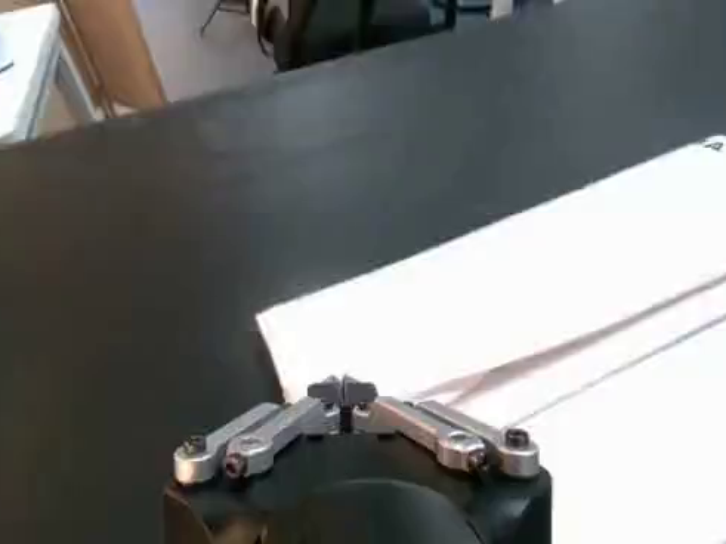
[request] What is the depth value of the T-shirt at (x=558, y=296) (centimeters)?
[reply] It's 28.9 centimeters away.
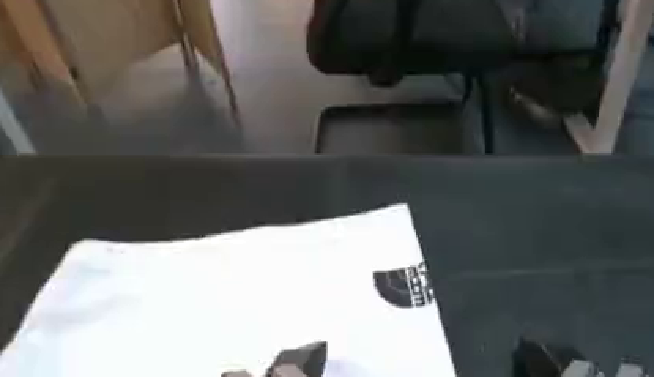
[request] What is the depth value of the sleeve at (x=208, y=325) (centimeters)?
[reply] It's 24.8 centimeters away.
